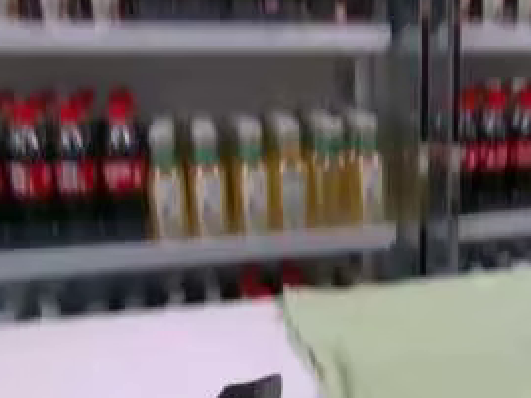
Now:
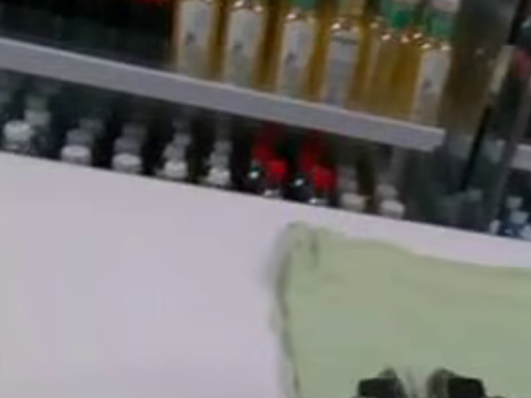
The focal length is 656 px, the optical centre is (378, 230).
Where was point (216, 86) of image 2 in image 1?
[196, 242]
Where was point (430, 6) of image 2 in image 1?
[354, 129]
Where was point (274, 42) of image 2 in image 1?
[235, 194]
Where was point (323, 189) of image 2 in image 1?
hidden
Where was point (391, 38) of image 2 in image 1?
[330, 163]
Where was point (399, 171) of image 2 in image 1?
[370, 271]
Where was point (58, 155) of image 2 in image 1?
hidden
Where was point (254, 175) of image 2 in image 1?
hidden
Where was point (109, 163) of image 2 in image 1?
hidden
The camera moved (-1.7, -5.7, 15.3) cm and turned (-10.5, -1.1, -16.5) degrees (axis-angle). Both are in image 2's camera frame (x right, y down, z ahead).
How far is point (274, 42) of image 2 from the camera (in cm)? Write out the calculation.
Match in image 1: (235, 194)
Lens distortion: small
Without the rotation = (235, 194) rotated by (10.5, 1.1, 16.5) degrees = (278, 34)
Disparity in y = 34 - 42 = -8 px, too small to triangulate
Depth ~ 97.2 cm
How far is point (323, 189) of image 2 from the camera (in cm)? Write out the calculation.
Match in image 1: hidden, so can't triangulate
Depth ~ 106.0 cm
